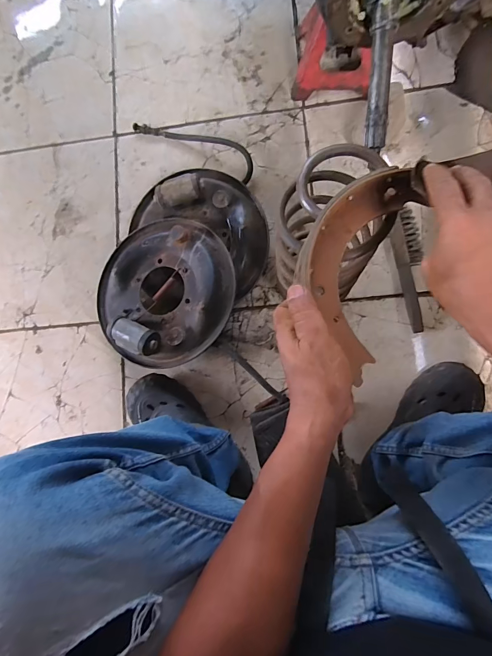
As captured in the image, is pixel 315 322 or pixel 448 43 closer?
pixel 315 322

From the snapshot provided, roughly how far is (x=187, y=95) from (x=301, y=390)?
720mm

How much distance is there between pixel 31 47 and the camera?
79.8 centimetres

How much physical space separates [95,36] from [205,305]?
698 millimetres

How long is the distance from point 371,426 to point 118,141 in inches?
30.50

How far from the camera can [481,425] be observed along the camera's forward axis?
1.393 feet

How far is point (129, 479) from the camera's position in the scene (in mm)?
291

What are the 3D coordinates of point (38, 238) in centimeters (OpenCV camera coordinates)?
(-45.2, -19.4, 76.3)

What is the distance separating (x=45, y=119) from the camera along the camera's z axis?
780 millimetres

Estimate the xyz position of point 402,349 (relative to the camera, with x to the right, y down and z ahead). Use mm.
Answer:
(293, 39, 654)

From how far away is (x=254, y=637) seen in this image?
0.819ft

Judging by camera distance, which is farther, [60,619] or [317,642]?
[317,642]

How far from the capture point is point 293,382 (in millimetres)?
294

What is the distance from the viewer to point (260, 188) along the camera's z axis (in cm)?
70.2

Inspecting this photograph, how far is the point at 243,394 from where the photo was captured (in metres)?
0.673

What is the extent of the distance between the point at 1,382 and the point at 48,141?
1.741ft

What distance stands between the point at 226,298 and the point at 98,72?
625 mm

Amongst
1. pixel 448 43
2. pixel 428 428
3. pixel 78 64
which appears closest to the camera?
pixel 428 428

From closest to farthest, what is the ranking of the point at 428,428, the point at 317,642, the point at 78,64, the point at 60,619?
1. the point at 60,619
2. the point at 317,642
3. the point at 428,428
4. the point at 78,64

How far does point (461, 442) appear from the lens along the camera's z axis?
443 mm

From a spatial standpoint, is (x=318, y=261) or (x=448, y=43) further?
(x=448, y=43)

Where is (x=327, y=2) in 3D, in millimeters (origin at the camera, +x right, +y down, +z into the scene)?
(93, -372, 401)

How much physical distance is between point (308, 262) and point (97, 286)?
0.529 metres
